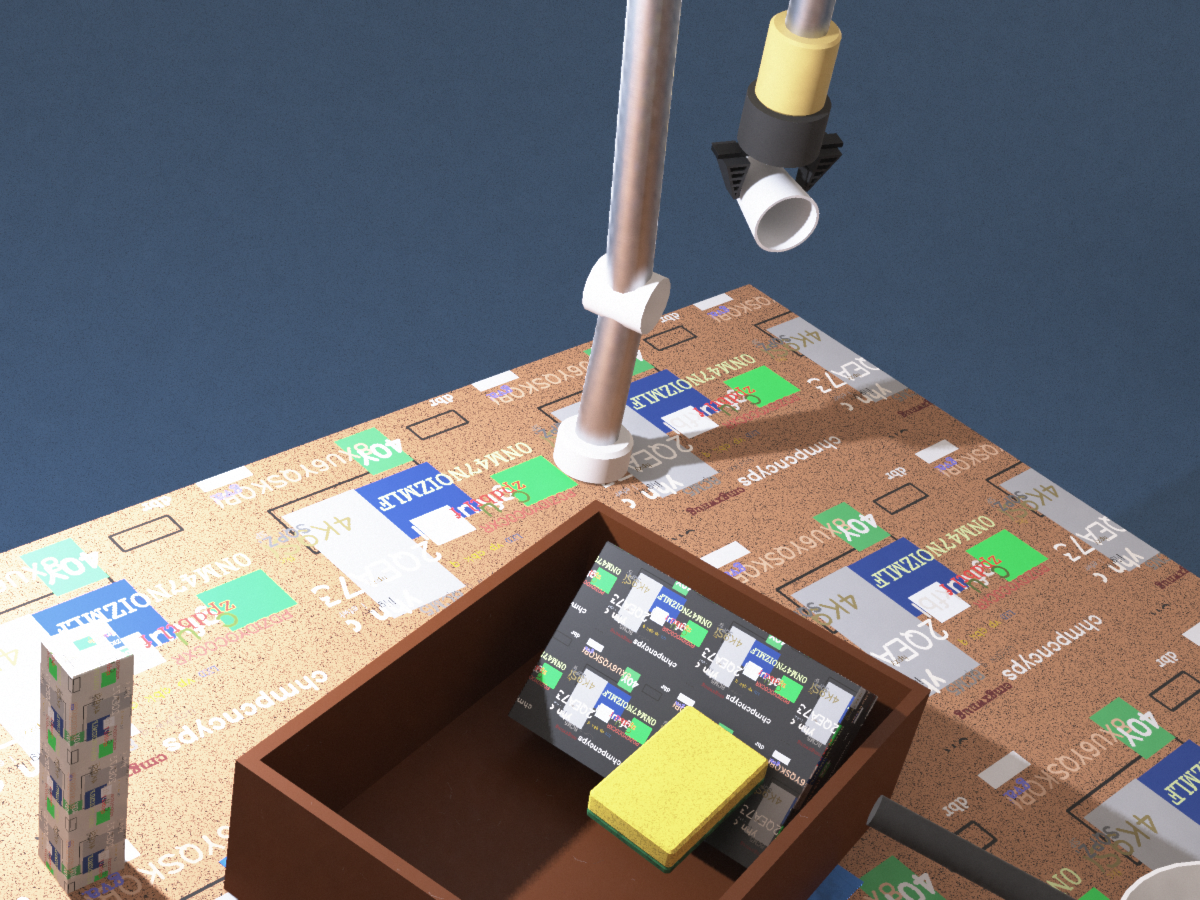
[request] Would the spot at pixel (215, 192) be farther from the viewpoint than the spot at pixel (572, 575)?
[reply] Yes.
[request] How far is the box at (702, 662) from me, looking through this camera (feet)?
[reply] About 4.4 ft.
[request] Give me the range from the camera to the spot at pixel (1192, 650). [feet]
[reply] About 5.5 ft.
[request] Could you estimate how far the sponge at (677, 788) is from the camera (feet)?
[reply] About 4.1 ft.
[request] closer to camera: the spot at pixel (943, 299) or the spot at pixel (300, 510)?
[reply] The spot at pixel (300, 510).
